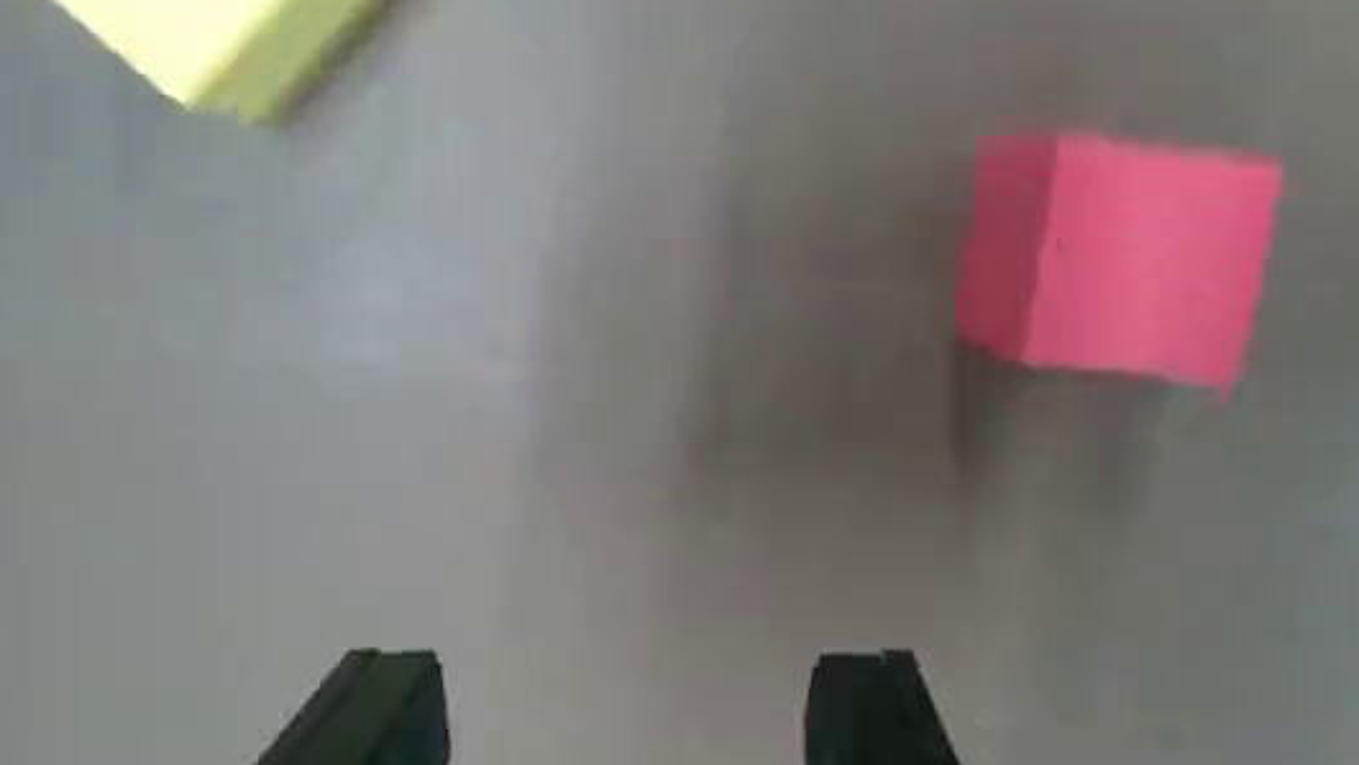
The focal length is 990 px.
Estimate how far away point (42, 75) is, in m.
0.28
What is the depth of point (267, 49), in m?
0.24
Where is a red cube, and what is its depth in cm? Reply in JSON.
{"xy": [1112, 252], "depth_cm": 25.4}
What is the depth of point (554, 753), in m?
0.33
